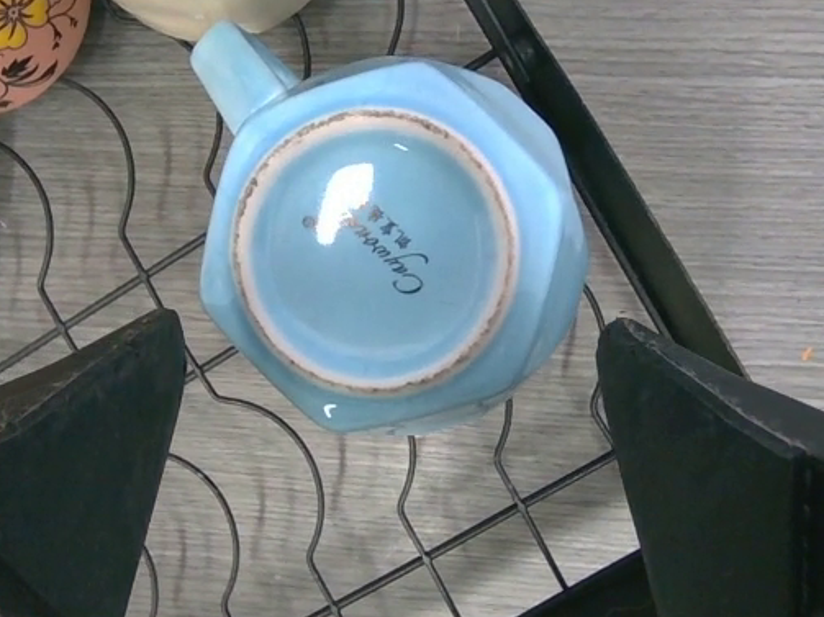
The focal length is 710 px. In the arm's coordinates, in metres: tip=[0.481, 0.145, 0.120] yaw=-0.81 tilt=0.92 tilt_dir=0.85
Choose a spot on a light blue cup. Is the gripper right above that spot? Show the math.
Light blue cup: at (398, 254)
Going straight down, the gripper lands at: (388, 333)
Gap right in the image ≈ 0.006 m
Gap up in the image ≈ 0.015 m
Image right, in the arm's axes = (cos(yaw), sin(yaw)) = (cos(-0.81), sin(-0.81)) = (0.689, -0.724)
Image up, in the arm's axes = (-sin(yaw), cos(yaw)) = (0.724, 0.689)
Move = gap right × image right + gap up × image up = 0.006 × (0.689, -0.724) + 0.015 × (0.724, 0.689) = (0.015, 0.006) m
Target = tip + move = (0.481, 0.145) + (0.015, 0.006) = (0.496, 0.151) m
Distance to move = √(0.015² + 0.006²) = 0.016 m
Lined up (within 0.02 m)? 0.016 < 0.02, so yes
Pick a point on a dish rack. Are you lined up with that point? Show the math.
Dish rack: at (239, 529)
Going straight down, the gripper lands at: (388, 333)
Gap right in the image ≈ -0.063 m
Gap up in the image ≈ -0.076 m
Image right, in the arm's axes = (cos(yaw), sin(yaw)) = (cos(-0.81), sin(-0.81)) = (0.689, -0.724)
Image up, in the arm's axes = (-sin(yaw), cos(yaw)) = (0.724, 0.689)
Move = gap right × image right + gap up × image up = -0.063 × (0.689, -0.724) + (-0.076) × (0.724, 0.689) = (-0.098, -0.007) m
Target = tip + move = (0.481, 0.145) + (-0.098, -0.007) = (0.383, 0.138) m
Distance to move = √((-0.098)² + (-0.007)²) = 0.098 m
Lined up (within 0.02 m)? 0.098 ≥ 0.02, so no
